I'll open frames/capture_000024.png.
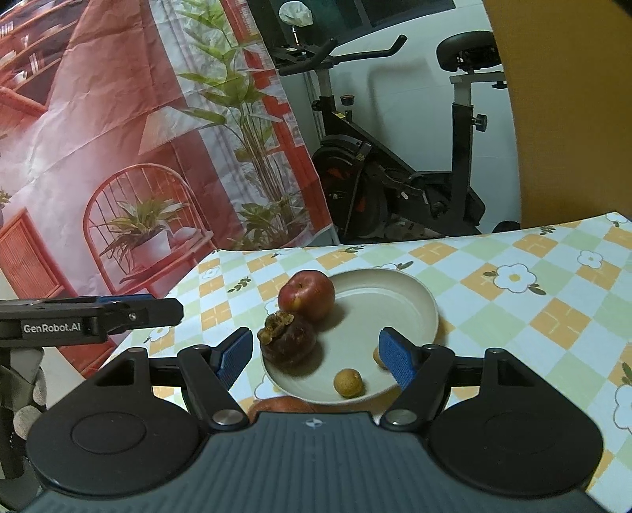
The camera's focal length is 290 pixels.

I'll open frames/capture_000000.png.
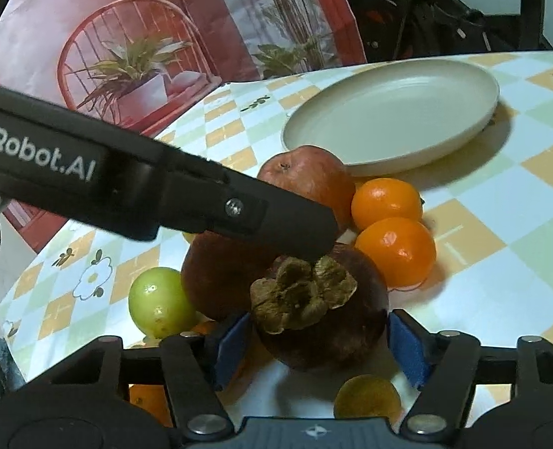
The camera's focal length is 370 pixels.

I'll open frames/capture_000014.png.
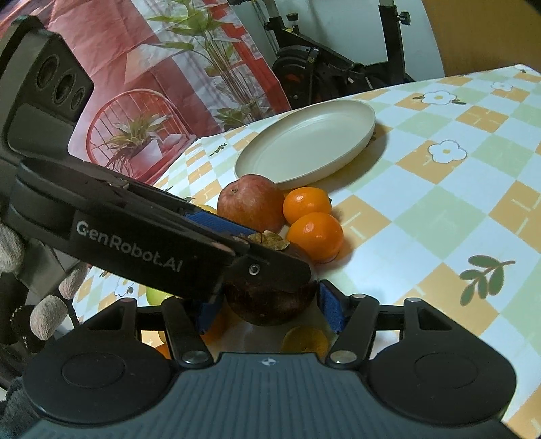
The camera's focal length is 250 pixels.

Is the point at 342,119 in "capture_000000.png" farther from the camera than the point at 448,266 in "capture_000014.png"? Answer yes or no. Yes
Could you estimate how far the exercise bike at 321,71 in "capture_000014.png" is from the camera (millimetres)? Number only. 947
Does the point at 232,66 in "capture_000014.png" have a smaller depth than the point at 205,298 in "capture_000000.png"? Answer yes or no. No
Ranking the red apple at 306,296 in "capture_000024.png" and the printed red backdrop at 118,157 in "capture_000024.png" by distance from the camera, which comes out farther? printed red backdrop
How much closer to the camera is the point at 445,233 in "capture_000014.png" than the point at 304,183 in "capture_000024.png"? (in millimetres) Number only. 990
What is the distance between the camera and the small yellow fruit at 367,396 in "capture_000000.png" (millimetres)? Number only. 113
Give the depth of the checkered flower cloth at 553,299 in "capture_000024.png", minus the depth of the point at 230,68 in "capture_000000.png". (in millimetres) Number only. -730
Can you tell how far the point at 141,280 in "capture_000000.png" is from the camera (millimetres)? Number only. 206
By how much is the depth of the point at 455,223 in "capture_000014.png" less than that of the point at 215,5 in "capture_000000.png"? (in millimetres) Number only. 728
